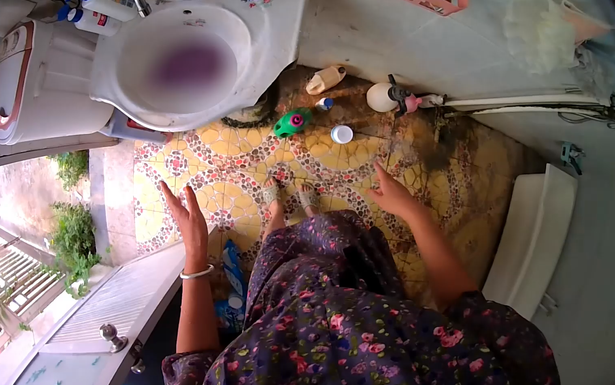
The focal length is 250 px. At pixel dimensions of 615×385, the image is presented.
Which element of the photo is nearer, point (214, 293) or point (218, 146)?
point (218, 146)

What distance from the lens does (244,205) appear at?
1.357 m

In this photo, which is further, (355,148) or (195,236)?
(355,148)

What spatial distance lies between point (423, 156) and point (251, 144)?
1022 mm

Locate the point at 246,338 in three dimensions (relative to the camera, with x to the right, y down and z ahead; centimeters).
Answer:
(-7.2, 17.4, 25.7)

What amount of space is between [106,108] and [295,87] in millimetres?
929

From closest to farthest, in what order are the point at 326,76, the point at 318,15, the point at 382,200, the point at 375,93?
1. the point at 382,200
2. the point at 318,15
3. the point at 326,76
4. the point at 375,93

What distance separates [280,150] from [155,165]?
73.8 centimetres

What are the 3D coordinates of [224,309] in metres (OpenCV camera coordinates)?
(-0.536, 0.760, 1.432)

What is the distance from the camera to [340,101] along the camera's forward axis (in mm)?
1290

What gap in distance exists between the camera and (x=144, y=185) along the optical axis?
1.270 metres

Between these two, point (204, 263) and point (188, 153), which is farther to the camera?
point (188, 153)

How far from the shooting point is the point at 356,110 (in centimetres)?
131.8

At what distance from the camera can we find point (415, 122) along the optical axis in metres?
1.372

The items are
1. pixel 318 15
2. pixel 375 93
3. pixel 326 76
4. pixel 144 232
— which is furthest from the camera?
pixel 144 232

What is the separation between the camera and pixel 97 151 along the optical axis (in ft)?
3.840

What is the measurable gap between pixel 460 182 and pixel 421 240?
1.359 m

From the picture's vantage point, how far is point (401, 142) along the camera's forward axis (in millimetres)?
1391

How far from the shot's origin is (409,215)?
459 millimetres

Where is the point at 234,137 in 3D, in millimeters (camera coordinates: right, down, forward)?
(-386, -298, 1269)

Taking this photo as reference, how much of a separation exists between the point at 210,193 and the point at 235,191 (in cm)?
15.0

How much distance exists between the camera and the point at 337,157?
4.427 feet

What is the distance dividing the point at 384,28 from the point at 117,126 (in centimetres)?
101.5
